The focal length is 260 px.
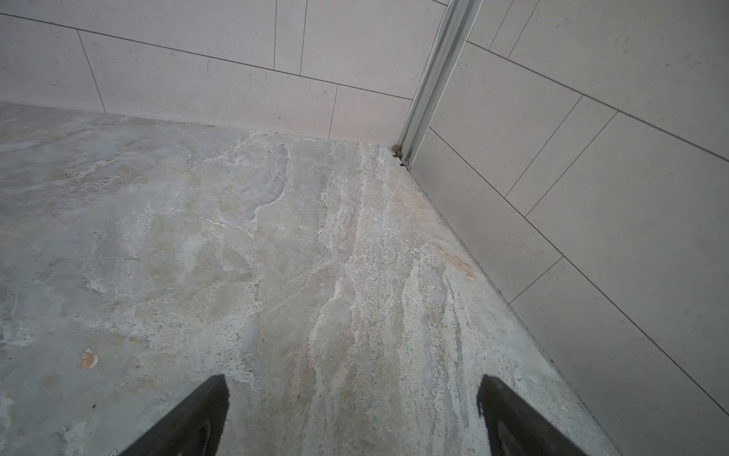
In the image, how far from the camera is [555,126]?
0.27 m

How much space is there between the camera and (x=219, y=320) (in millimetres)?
183

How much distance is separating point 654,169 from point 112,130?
54.8cm

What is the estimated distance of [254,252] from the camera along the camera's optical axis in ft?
0.76

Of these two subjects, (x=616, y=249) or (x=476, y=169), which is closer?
(x=616, y=249)

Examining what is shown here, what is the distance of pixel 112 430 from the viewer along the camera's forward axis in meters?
0.13

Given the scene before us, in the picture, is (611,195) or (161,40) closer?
(611,195)

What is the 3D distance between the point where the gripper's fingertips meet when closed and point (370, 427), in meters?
0.09

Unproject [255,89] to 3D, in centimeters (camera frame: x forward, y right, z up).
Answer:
(36.3, -14.1, 19.7)

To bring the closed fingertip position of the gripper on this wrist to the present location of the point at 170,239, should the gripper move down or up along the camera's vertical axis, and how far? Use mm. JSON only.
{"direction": "up", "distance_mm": 49}

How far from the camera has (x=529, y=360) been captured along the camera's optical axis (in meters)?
0.23

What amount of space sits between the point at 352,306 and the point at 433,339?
7.3 centimetres

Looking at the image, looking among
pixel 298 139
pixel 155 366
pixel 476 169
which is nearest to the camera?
pixel 155 366

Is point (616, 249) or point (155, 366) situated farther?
point (616, 249)

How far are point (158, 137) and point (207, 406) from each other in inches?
13.86

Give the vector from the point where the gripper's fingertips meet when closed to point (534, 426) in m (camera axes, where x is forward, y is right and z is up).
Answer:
(-0.029, 0.047, 0.005)

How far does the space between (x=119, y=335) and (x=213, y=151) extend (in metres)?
0.23

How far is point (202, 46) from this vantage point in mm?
321

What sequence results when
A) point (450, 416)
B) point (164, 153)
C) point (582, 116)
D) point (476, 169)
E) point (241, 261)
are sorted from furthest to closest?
point (476, 169) > point (164, 153) > point (582, 116) > point (241, 261) > point (450, 416)

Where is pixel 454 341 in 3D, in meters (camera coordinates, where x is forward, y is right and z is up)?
(0.219, 0.085, -0.083)

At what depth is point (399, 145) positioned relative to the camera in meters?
0.48

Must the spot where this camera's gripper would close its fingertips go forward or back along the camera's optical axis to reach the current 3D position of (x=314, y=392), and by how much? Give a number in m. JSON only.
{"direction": "forward", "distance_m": 0.073}

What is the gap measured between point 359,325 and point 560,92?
299 mm

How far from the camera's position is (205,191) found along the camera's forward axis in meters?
0.27

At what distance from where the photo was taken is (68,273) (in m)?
0.18

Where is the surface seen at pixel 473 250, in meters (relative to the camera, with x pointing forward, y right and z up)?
(0.371, 0.172, -0.017)

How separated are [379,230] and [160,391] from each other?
0.22 metres
